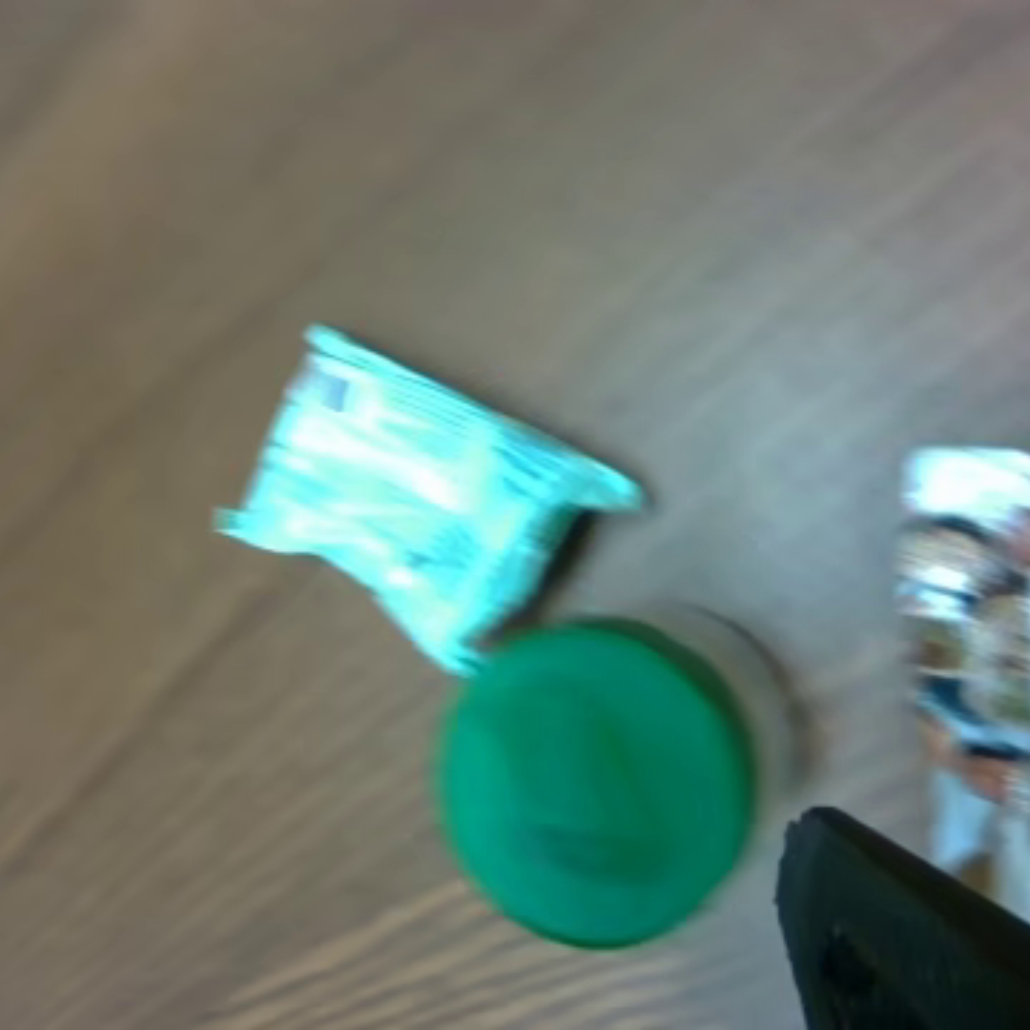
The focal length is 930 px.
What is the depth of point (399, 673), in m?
0.305
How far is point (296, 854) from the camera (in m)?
0.321
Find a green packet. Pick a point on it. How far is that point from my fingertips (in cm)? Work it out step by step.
Where the fingertips would meet: pixel (401, 852), depth ~ 9.5 cm
Green packet: pixel (407, 487), depth ~ 27.9 cm
Ahead = object depth - fingertip depth = 27.9 - 9.5 = 18.4 cm
Right of the fingertips ~ 0.1 cm
Down from the fingertips ~ -4.2 cm
Distance = sqrt(ahead**2 + right**2 + down**2) = sqrt(18.4**2 + 0.1**2 + (-4.2)**2) = 18.9 cm
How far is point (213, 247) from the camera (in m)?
0.355
